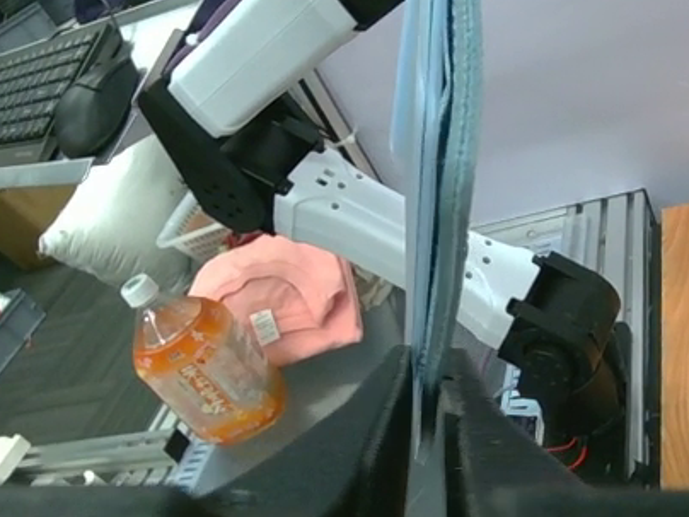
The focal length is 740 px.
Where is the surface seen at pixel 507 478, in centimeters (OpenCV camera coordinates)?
(1.8, 2.4, 7.9)

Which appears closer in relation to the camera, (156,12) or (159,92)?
(159,92)

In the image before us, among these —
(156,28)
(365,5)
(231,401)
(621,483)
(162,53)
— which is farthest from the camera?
(231,401)

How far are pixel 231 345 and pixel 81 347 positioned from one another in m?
2.730

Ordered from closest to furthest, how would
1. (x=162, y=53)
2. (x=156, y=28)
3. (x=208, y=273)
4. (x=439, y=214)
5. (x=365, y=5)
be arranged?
(x=439, y=214)
(x=365, y=5)
(x=162, y=53)
(x=156, y=28)
(x=208, y=273)

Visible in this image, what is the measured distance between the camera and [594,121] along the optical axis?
2.440 ft

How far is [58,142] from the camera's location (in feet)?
2.057

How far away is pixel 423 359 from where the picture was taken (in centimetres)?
12.8

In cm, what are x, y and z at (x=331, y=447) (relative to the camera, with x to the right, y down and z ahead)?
(-0.1, 2.4, 9.3)

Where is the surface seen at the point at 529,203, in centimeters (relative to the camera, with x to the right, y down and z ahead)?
(21.8, -6.4, 83.8)

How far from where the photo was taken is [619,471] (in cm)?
52.4

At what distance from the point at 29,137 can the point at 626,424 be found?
1.826ft

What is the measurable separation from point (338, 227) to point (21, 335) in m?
3.380

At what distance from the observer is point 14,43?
4.226 m

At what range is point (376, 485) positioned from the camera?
8.3 cm

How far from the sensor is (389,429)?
0.337 feet

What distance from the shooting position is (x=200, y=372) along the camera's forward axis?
73.4 centimetres

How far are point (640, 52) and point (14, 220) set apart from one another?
3928 millimetres

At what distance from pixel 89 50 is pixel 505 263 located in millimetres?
420

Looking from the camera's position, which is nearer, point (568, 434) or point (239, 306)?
point (568, 434)

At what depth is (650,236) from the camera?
2.404 ft

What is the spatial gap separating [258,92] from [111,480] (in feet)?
1.827

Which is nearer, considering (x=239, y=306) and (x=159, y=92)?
(x=159, y=92)
